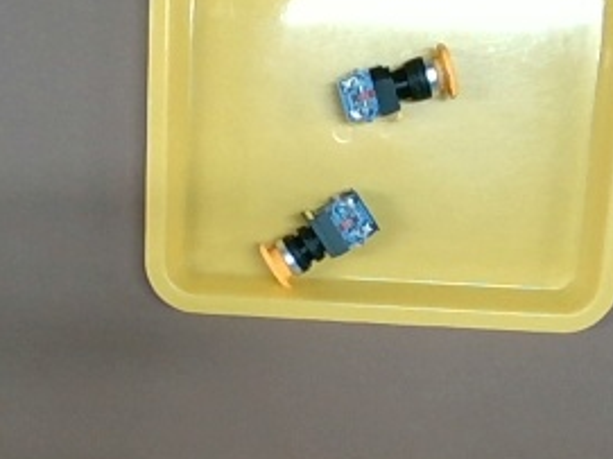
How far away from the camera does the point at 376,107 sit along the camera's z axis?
1.959 ft

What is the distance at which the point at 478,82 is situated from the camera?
2.046 feet

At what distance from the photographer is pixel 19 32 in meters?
0.617

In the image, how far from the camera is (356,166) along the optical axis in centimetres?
63.4

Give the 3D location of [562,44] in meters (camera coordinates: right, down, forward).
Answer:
(0.174, -0.127, 0.619)

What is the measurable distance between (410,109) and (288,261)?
0.450 ft

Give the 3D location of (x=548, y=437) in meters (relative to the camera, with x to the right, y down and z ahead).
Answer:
(0.180, 0.156, 0.666)

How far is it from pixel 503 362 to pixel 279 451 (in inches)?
7.13

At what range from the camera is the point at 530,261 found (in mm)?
646

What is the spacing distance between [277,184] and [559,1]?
230 millimetres

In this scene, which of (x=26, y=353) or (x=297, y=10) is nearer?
(x=297, y=10)

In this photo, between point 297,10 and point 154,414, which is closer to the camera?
point 297,10

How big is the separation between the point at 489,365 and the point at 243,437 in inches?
7.62

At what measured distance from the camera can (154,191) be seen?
2.003ft

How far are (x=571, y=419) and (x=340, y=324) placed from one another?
0.610ft

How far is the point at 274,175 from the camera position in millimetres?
635

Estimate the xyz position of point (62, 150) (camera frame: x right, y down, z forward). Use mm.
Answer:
(-179, -58, 631)

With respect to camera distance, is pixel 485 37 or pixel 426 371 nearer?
pixel 485 37

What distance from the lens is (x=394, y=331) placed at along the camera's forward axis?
0.653 metres

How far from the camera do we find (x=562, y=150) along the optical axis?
0.632 meters

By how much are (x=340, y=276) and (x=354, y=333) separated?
0.044 metres
